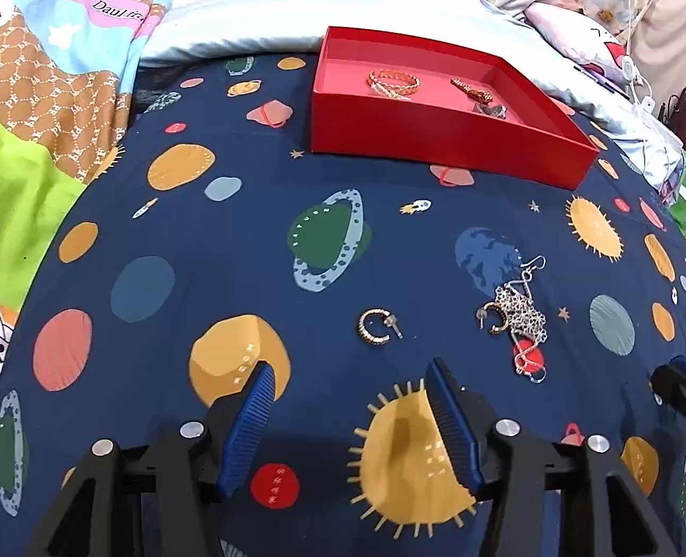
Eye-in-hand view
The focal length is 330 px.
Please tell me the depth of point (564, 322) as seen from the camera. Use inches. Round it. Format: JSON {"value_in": 6}
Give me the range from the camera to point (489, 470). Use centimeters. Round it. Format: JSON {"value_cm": 6}
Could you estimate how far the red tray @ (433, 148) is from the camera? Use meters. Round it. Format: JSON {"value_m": 0.22}
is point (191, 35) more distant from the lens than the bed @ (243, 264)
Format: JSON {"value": true}
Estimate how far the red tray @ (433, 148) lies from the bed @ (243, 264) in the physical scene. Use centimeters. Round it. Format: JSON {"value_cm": 16}
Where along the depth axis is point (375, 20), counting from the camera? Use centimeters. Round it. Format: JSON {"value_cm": 41}
